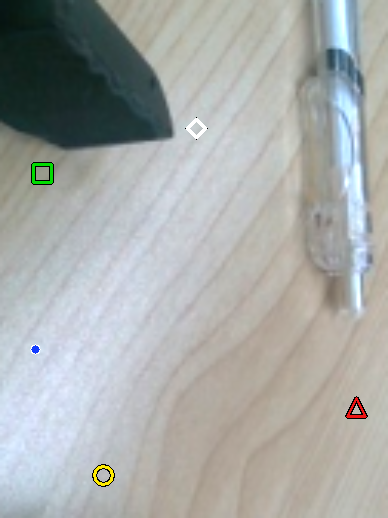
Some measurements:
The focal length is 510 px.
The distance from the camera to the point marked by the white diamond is 4.8 inches.
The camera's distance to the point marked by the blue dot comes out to 3.8 inches.
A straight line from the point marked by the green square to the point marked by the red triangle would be 4.0 inches long.
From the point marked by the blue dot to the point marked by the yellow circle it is 1.2 inches.
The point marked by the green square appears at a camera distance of 4.0 inches.
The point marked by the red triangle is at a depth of 5.4 inches.
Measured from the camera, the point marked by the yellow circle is 4.0 inches away.
